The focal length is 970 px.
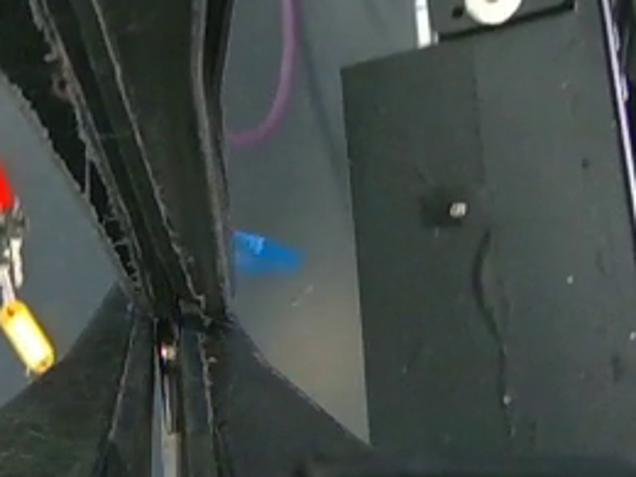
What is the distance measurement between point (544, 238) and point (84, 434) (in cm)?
39.4

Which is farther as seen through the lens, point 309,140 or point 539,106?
point 309,140

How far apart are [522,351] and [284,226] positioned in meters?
0.143

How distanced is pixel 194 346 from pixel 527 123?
1.243 ft

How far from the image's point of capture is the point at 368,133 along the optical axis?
50.6 centimetres

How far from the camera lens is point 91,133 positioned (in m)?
0.097

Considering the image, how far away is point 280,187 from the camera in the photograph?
0.531 m

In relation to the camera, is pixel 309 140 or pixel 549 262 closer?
pixel 549 262

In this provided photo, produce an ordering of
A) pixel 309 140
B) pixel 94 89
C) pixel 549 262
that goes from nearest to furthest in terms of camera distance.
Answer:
pixel 94 89, pixel 549 262, pixel 309 140

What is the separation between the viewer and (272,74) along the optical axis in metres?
0.544

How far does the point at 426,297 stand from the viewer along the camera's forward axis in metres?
0.480

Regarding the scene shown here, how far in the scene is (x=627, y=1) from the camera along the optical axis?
0.458 metres

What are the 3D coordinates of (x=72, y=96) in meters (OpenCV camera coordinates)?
(-0.024, -0.014, 0.093)

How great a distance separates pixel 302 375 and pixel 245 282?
0.061m

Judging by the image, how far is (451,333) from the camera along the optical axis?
1.549 feet

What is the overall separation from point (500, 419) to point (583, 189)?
0.362ft

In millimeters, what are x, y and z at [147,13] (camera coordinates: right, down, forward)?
(-16, -21, 86)

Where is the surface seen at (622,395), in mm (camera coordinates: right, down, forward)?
(128, 66, 435)

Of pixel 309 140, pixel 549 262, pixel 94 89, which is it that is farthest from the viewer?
pixel 309 140

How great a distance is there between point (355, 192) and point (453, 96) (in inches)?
2.72

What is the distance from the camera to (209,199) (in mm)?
106

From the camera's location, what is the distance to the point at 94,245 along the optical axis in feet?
1.936

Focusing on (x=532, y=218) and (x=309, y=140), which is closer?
(x=532, y=218)
